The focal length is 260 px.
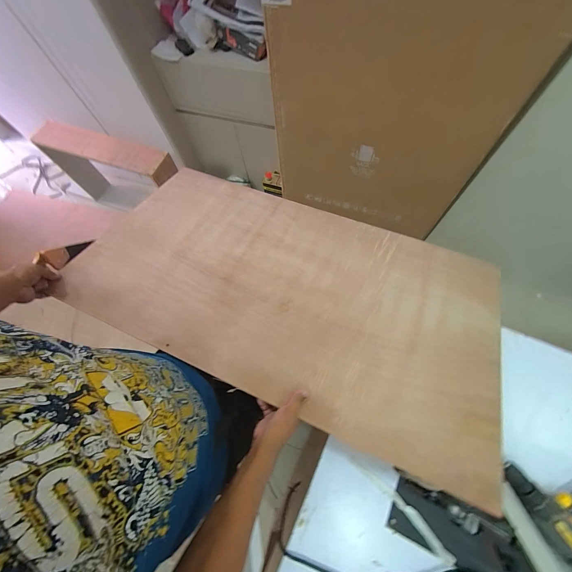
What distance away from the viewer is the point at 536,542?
1.644 ft

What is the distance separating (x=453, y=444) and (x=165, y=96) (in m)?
1.859

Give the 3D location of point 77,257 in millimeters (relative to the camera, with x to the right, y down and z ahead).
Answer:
(-580, -80, 738)

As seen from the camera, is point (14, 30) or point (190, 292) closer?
point (190, 292)

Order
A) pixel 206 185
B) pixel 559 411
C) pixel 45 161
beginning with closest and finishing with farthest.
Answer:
pixel 559 411 < pixel 206 185 < pixel 45 161

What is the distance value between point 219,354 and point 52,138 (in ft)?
5.562

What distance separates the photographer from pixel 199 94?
133.5cm

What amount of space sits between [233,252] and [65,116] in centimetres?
153.6

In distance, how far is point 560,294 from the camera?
152.6cm

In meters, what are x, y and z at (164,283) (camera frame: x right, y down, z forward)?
(-0.323, -0.007, 0.702)

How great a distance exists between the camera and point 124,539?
0.188 metres

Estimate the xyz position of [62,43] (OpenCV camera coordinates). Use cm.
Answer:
(-95.1, -103.5, 112.1)

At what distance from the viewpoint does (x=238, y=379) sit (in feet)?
1.890

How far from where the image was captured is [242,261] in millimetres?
754

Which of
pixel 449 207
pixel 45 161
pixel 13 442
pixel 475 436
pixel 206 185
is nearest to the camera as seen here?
pixel 13 442

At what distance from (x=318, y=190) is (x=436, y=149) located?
50.8 cm

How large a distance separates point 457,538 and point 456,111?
1.100 m

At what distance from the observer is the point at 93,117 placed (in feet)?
4.645

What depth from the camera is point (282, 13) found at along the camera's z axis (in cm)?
70.3

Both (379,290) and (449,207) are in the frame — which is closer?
(379,290)

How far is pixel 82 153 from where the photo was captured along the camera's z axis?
4.501 feet

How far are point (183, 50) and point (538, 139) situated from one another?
4.851 feet
